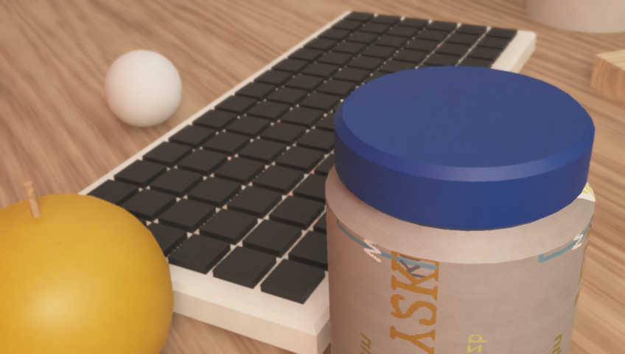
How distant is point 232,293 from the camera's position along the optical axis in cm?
24.4

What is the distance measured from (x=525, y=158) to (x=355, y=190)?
0.121ft

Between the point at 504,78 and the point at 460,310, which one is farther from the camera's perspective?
the point at 504,78

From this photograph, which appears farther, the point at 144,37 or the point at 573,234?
the point at 144,37

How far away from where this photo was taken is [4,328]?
0.185 m

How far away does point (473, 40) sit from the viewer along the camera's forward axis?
438 mm

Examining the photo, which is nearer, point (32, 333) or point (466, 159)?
point (466, 159)

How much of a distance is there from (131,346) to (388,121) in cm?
9.4

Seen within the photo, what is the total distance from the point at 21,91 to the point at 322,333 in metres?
0.292

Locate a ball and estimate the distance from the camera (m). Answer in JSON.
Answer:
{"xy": [142, 88], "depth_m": 0.366}

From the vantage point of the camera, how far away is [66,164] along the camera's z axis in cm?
35.8

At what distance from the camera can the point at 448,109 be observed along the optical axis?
0.169 metres

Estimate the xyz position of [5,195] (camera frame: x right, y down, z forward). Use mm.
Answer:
(-140, 8, 335)

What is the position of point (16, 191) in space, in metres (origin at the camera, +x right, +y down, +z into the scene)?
(-0.136, 0.007, 0.337)

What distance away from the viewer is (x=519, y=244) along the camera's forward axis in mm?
152

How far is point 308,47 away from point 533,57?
0.140 metres

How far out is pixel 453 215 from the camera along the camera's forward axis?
149 millimetres

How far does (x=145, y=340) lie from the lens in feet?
0.668
